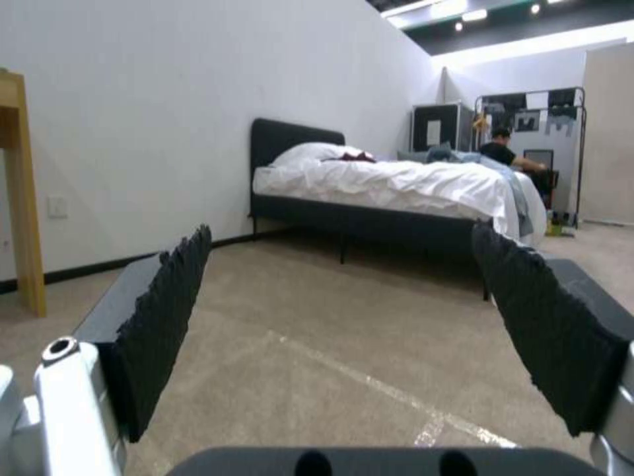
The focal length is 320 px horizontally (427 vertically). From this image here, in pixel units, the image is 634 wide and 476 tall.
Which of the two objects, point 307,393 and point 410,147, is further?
point 410,147

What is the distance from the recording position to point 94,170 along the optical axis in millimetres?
1933

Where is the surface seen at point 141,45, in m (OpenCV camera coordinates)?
(-1.154, -0.933, 2.090)

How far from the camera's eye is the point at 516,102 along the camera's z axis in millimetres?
4649

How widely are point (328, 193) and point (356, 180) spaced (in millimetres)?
241

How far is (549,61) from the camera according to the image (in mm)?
5301

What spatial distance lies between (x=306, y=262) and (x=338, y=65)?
86.02 inches

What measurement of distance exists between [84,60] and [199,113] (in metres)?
0.74

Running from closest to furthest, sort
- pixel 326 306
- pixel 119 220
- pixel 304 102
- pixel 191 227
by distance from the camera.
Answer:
1. pixel 326 306
2. pixel 119 220
3. pixel 191 227
4. pixel 304 102

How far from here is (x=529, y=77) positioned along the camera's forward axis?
5498mm

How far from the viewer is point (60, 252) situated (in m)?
1.82

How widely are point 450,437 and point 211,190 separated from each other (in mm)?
2209

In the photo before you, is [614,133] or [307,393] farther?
[614,133]

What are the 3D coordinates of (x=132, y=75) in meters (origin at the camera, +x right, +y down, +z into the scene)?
(-1.199, -0.774, 2.062)

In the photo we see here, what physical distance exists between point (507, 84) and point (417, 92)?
1.65 m

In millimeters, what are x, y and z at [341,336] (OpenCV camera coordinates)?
(94, 313, 1340)

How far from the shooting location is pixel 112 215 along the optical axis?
202.1 centimetres

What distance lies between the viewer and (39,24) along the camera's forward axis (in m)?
1.70

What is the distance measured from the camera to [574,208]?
14.874 ft

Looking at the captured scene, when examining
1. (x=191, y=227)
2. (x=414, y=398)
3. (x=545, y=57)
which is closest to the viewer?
(x=414, y=398)

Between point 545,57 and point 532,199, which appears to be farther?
point 545,57

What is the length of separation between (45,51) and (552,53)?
6545 mm

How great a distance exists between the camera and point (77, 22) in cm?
181.7
